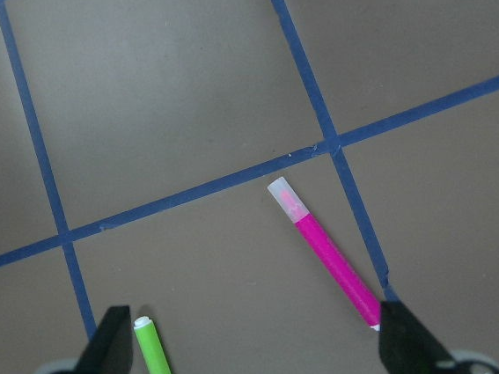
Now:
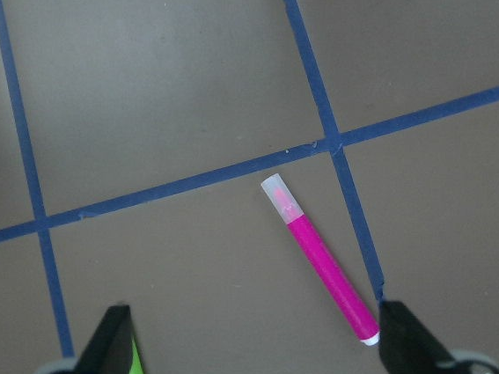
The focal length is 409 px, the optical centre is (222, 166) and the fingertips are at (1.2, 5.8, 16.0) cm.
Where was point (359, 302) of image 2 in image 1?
[366, 291]
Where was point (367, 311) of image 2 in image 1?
[374, 298]
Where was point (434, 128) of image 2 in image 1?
[426, 125]
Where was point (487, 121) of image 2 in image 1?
[476, 114]
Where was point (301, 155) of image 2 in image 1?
[303, 158]
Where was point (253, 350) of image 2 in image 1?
[271, 343]
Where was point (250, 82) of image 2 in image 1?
[250, 92]
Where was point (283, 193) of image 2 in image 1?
[289, 194]
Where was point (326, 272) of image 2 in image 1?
[334, 266]
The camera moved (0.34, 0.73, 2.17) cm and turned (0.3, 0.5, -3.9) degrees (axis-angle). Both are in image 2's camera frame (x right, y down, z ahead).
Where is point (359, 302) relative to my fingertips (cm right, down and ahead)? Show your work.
Same point in image 1: (366, 291)
Lens distortion: small
Corrected for the turn = (366, 291) rotated by (-0.3, -0.5, 3.9) degrees = (353, 302)
Disparity in x = 353 - 359 = -6 px, too small to triangulate
Depth ≈ 28.1 cm
Right of the camera = (x - centre x) · depth / focal length = (359 - 222) · 28.1 / 409 = 9.4 cm
Down from the camera = (y - centre y) · depth / focal length = (302 - 166) · 28.1 / 409 = 9.3 cm
From the fingertips = (right, down, depth) - fingertips = (9.4, 9.3, 28.1) - (1.2, 5.8, 16.0) = (8.2, 3.5, 12.1) cm
Between the fingers? no
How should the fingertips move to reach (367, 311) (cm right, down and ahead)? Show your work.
Same point in image 1: (374, 298)
Lens distortion: small
Corrected for the turn = (374, 298) rotated by (-0.3, -0.5, 3.9) degrees = (361, 310)
Disparity in x = 361 - 367 = -6 px, too small to triangulate
Depth ≈ 28.2 cm
Right of the camera = (x - centre x) · depth / focal length = (367 - 222) · 28.2 / 409 = 10.0 cm
Down from the camera = (y - centre y) · depth / focal length = (311 - 166) · 28.2 / 409 = 10.0 cm
From the fingertips = (right, down, depth) - fingertips = (10.0, 10.0, 28.2) - (1.2, 5.8, 16.0) = (8.8, 4.2, 12.2) cm
Between the fingers? no
